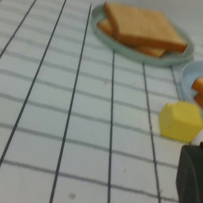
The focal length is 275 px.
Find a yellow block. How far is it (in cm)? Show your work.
Position in the image: (179, 121)
Endpoints: (175, 140), (186, 102)
Span in pixels = √((186 - 175)² + (140 - 102)²) = 40 px
Real span ≈ 4.6 cm
Distance = focal length × real span / span in pixels = 275 × 4.6 / 40 = 31.6 cm
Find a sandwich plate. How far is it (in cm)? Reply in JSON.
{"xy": [187, 74], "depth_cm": 42.6}
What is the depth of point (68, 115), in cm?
29.9
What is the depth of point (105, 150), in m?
0.277
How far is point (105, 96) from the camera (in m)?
0.342
